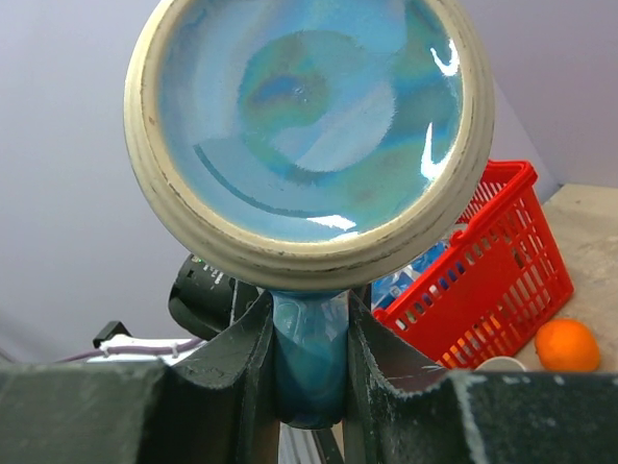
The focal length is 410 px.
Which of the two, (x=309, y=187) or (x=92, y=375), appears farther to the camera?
(x=309, y=187)

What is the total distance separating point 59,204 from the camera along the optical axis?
711 millimetres

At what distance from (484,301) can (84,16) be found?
0.75m

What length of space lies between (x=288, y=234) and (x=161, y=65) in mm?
42

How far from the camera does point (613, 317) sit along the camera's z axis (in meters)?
0.56

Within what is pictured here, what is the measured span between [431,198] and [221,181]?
0.138 feet

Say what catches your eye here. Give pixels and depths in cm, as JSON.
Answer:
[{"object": "orange", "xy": [567, 345], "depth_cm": 50.1}]

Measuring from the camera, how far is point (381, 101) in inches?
3.32

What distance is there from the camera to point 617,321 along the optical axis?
1.800 ft

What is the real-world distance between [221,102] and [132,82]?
0.056ft

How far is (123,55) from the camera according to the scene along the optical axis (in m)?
0.68

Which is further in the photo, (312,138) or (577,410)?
(312,138)

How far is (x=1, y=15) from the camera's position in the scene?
0.64 meters

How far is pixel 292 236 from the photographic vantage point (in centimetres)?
8.1

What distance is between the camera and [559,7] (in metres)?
0.60

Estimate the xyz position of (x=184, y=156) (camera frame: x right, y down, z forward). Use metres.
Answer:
(-0.025, -0.015, 0.082)

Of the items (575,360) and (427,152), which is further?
(575,360)

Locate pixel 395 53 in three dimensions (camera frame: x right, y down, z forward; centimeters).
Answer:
(1.8, -3.6, 8.4)
